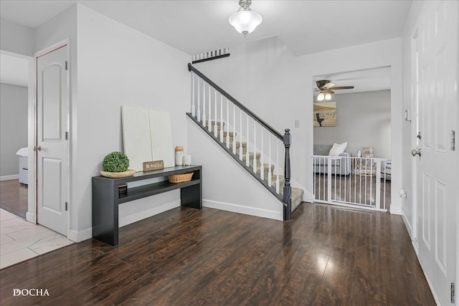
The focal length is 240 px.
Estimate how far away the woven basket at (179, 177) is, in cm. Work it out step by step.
Edges: (168, 179), (192, 176)
Real size ≈ 36.5 cm
Apparent size = sqrt((192 - 168)^2 + (179 - 176)^2) = 24 px
Distance from the camera = focal length * real size / apparent size = 240 * 36.5 / 24 = 365.0 cm
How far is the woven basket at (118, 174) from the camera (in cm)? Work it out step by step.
Edges: (100, 174), (135, 173)
Real size ≈ 39.3 cm
Apparent size = sqrt((135 - 100)^2 + (174 - 173)^2) = 35 px
Distance from the camera = focal length * real size / apparent size = 240 * 39.3 / 35 = 269.5 cm
